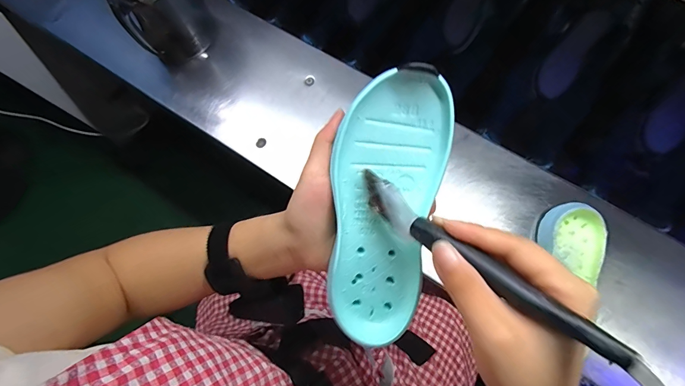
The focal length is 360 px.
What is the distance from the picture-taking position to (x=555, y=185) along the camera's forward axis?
1.797 ft

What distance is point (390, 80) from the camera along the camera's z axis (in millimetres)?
244

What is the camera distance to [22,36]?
909 mm

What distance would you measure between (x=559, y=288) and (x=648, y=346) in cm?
46.9

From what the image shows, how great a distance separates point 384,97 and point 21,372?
249 mm

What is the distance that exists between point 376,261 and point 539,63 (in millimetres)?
578

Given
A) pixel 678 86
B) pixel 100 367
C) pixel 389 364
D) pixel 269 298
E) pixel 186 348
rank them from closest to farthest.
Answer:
1. pixel 100 367
2. pixel 186 348
3. pixel 269 298
4. pixel 389 364
5. pixel 678 86

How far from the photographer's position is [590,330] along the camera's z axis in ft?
0.53

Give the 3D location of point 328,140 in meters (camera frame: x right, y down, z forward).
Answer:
(-0.010, -0.037, 0.263)

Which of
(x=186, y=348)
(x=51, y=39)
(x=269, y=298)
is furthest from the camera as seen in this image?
(x=51, y=39)

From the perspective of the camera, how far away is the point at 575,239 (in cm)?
50.8

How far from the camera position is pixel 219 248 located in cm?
29.8

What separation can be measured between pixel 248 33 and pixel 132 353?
1.974 feet

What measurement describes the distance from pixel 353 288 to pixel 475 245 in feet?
0.35

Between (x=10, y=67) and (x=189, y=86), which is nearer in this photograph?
(x=189, y=86)

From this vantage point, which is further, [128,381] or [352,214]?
[352,214]

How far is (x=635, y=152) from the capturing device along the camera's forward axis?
0.61 meters

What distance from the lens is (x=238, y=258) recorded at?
0.29m

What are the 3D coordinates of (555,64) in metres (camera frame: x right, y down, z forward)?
(0.378, -0.228, 0.648)

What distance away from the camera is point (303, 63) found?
2.128 ft

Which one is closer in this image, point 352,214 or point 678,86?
point 352,214

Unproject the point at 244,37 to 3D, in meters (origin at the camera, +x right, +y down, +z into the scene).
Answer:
(-0.181, -0.285, 0.670)

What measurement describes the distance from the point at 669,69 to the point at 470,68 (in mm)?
324
